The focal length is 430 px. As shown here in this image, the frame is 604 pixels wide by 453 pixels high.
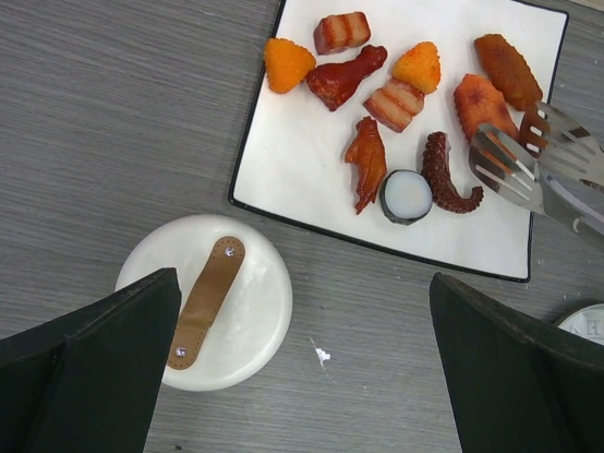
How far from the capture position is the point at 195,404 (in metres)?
0.269

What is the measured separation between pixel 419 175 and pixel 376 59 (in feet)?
0.273

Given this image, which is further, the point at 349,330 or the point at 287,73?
the point at 349,330

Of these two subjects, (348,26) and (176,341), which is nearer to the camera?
(176,341)

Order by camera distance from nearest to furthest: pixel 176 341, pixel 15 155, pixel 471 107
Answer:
pixel 176 341
pixel 15 155
pixel 471 107

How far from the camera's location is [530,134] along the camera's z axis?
28.0 cm

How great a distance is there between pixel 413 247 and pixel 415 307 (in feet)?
0.150

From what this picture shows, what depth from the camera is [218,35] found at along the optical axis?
0.295 meters

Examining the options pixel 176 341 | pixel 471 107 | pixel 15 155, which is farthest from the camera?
pixel 471 107

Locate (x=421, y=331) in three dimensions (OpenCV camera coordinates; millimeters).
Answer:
(85, 75, 301)

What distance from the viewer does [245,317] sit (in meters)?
0.257

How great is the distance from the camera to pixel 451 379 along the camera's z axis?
0.407 feet

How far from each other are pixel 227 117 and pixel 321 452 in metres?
0.233

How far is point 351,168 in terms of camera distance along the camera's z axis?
29.0 cm

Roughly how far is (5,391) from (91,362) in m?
0.025

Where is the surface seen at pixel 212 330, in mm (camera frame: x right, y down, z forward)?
(-53, 61, 252)

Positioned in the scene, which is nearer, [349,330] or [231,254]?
[231,254]

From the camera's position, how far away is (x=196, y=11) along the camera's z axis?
294 millimetres

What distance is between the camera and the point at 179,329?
0.784 feet

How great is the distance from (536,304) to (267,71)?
0.856 ft

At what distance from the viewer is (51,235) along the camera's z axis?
0.865 feet

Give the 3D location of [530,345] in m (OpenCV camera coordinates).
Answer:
(0.045, 0.023, 0.082)

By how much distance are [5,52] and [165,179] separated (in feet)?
0.409
